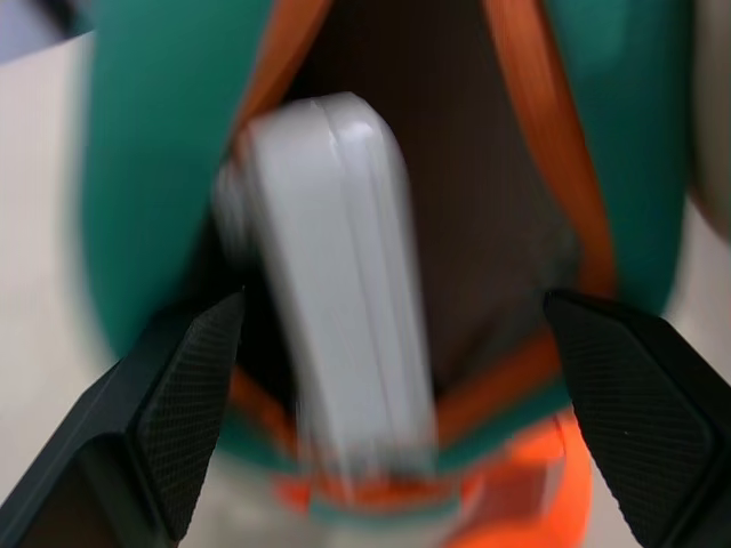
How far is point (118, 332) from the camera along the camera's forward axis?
0.080 metres

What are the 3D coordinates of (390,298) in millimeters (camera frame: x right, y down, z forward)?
(5, 4, 87)

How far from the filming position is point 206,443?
0.252 ft

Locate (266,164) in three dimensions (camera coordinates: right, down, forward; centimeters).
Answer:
(-1.6, -1.8, 7.2)

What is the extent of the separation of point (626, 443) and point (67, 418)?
84mm

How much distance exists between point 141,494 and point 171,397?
0.51 inches

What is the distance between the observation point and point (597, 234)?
8.4 centimetres

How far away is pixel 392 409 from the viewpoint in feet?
0.322

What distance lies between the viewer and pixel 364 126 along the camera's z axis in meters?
0.073

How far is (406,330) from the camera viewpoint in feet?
0.298

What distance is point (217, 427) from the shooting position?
8.3cm

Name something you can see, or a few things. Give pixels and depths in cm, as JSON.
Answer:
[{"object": "white box", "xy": [344, 275], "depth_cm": 8.3}]

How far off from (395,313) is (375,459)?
0.122 ft

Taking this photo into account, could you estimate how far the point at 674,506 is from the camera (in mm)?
63

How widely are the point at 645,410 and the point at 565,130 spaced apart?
46 millimetres
